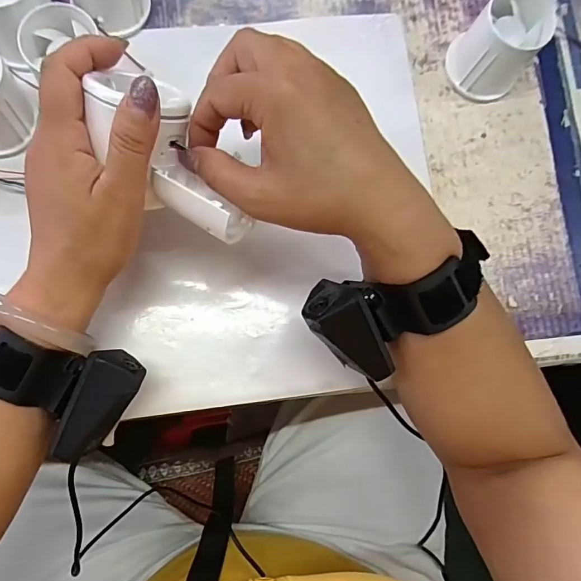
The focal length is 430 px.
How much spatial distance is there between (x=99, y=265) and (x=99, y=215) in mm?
28

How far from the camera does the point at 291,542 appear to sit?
380mm

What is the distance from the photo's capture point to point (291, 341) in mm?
312

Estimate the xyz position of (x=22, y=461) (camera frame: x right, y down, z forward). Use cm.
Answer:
(-16.1, 10.3, 23.3)

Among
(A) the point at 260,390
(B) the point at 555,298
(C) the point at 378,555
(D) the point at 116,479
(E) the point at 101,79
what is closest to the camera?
(E) the point at 101,79

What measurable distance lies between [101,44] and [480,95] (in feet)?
0.932

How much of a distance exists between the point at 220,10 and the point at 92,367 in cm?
29.8

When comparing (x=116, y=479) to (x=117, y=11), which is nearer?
(x=117, y=11)

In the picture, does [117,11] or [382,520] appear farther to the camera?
[382,520]

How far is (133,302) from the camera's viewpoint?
300 millimetres

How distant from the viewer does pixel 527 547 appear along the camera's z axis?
0.240 metres

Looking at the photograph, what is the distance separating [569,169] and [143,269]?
0.348 meters

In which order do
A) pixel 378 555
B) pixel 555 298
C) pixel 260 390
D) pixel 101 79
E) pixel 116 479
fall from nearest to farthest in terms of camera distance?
pixel 101 79
pixel 260 390
pixel 555 298
pixel 378 555
pixel 116 479

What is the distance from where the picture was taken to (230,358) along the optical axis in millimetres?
304

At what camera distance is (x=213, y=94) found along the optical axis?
22.9cm

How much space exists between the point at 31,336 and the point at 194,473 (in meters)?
0.356

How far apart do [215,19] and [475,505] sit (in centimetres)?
40.7

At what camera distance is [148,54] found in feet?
1.113

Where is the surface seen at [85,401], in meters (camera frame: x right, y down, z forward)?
(-0.119, 0.064, 0.231)

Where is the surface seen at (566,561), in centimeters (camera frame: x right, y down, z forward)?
(14.4, 14.3, 22.5)

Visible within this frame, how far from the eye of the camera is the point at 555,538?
235mm

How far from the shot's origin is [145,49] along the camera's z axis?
339 mm

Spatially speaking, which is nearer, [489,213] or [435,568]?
[489,213]
